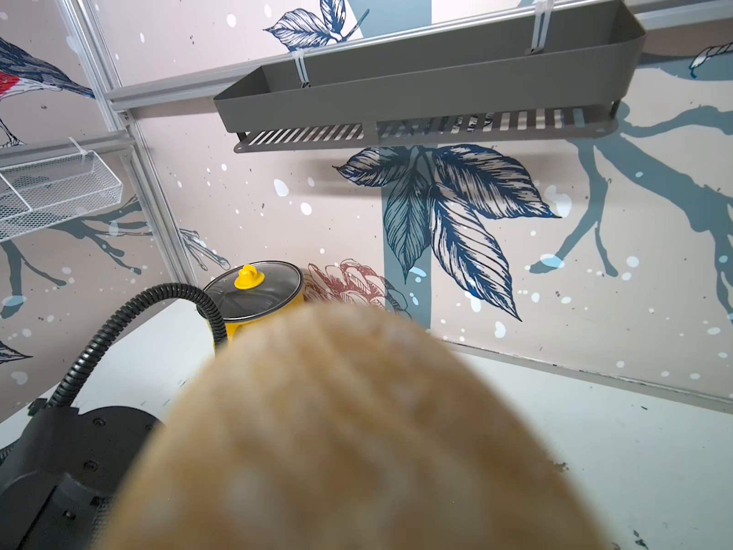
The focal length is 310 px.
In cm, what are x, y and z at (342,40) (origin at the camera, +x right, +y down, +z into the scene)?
(-3.5, -30.6, 42.7)

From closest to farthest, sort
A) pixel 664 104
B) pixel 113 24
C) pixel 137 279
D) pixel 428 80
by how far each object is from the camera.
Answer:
pixel 428 80
pixel 664 104
pixel 113 24
pixel 137 279

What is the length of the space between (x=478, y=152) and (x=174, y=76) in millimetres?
515

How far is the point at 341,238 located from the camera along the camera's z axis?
0.575 meters

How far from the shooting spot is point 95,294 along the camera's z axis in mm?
617

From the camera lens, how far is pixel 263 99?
321mm

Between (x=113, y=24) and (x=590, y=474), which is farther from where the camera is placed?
(x=113, y=24)

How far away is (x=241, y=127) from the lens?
0.357 metres

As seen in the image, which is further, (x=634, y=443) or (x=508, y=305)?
(x=508, y=305)

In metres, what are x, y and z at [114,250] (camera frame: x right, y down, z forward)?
(-0.557, -0.052, 0.640)

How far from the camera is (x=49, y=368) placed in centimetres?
56.1

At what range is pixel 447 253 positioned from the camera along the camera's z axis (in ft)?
1.678

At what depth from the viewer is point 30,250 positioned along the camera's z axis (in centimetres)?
51.6

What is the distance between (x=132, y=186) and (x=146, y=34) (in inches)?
11.32

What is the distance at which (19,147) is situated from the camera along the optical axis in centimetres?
45.6

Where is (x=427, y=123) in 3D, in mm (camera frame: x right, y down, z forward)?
(57, -137, 301)

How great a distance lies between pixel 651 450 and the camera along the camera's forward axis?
0.383 metres

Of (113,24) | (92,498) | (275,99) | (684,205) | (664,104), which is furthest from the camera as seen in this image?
(113,24)

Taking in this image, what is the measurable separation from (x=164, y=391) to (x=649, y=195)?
2.392 ft

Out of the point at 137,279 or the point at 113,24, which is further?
the point at 137,279

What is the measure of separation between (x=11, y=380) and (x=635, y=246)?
100.7 centimetres

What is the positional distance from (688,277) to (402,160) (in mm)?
385

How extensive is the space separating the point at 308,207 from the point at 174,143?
32.5cm
